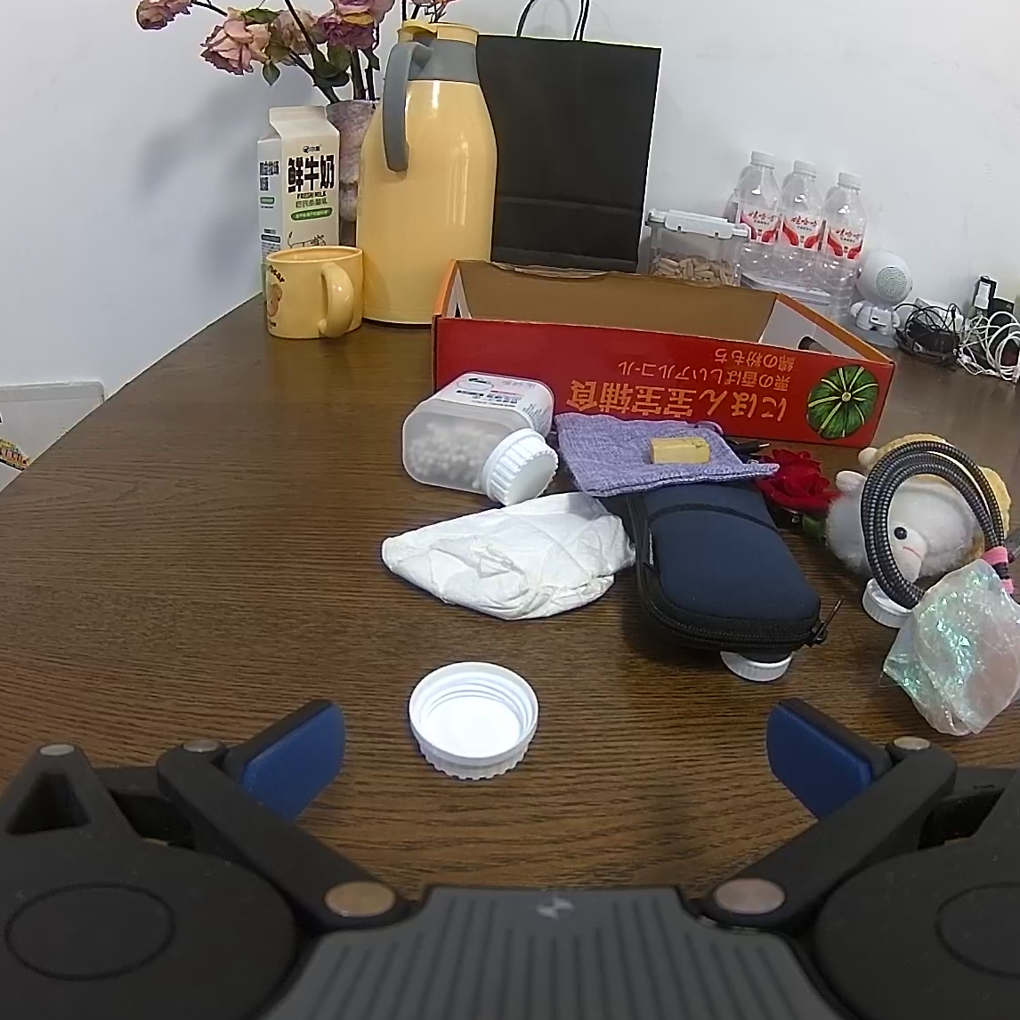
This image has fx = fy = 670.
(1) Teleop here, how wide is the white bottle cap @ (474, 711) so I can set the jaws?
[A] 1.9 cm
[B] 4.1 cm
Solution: B
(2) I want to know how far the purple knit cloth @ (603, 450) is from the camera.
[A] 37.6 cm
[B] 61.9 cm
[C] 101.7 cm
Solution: A
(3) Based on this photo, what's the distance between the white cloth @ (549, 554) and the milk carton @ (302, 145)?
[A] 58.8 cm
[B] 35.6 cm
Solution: A
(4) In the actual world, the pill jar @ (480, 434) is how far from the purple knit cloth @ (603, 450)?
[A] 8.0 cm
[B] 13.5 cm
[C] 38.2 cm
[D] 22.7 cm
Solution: A
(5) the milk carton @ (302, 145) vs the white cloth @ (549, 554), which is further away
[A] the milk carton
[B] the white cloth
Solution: A
